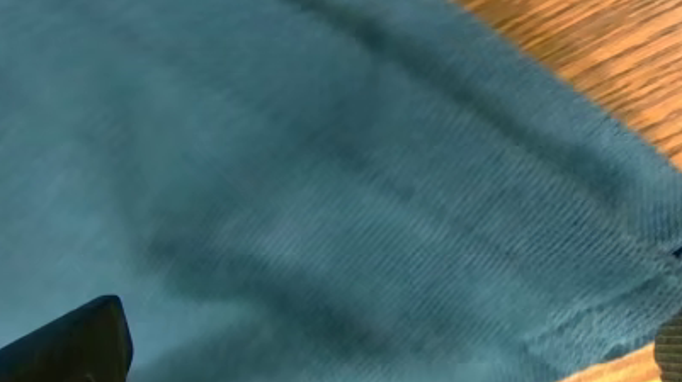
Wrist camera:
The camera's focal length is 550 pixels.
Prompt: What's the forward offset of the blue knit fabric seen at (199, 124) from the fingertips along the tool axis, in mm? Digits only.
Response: 9

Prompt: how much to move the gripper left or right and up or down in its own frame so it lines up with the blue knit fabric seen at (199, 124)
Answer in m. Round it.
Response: left 0.03; up 0.03

